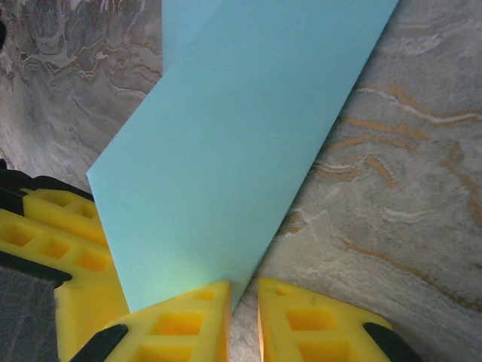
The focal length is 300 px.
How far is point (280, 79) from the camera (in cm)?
7.0
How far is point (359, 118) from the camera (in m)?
0.069
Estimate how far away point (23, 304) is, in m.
0.081
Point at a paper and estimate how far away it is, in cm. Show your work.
Position in the image: (196, 181)
Edge pixels: (149, 94), (303, 177)
Size in pixels = sqrt((303 - 149)^2 + (177 - 94)^2) = 175 px
True size ≈ 4.6 cm
Depth = focal length * true size / size in pixels = 300 * 4.6 / 175 = 7.9 cm
